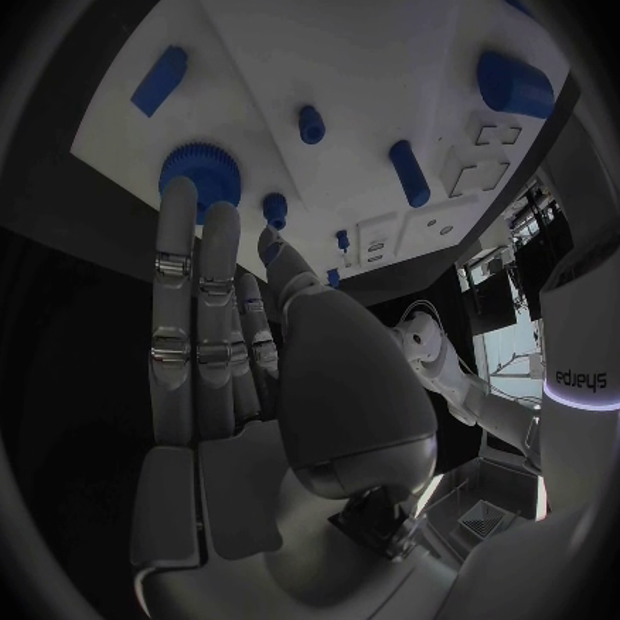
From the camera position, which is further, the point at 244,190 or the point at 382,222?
the point at 382,222

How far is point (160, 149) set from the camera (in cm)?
8.0

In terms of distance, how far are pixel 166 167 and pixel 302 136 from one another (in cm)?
8.7

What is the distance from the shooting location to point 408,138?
0.10 metres

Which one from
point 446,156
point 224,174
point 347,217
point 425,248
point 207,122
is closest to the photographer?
point 207,122

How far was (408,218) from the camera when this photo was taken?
8.25 inches

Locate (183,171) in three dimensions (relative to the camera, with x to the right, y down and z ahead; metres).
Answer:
(-0.080, -0.071, 0.092)

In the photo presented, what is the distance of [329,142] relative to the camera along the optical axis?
0.10 meters

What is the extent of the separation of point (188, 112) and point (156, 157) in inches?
1.46

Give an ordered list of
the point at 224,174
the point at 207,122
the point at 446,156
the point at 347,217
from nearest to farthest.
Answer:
the point at 207,122 → the point at 224,174 → the point at 446,156 → the point at 347,217

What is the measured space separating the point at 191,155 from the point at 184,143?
0.036ft

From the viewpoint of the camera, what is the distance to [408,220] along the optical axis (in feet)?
0.69

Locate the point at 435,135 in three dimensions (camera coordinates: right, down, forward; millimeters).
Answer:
(105, -112, 111)

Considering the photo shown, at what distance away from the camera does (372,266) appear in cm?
34.9

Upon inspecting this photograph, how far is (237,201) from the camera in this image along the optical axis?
0.13 m

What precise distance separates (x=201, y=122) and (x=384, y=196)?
0.17m

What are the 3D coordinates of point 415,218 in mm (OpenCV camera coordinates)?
(132, -89, 207)

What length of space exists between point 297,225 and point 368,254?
13.1 centimetres

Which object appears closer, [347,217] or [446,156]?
[446,156]

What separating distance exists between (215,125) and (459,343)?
1.74m

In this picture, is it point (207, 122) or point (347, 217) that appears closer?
point (207, 122)

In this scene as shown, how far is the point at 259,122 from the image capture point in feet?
0.30

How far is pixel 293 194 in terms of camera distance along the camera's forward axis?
154 millimetres
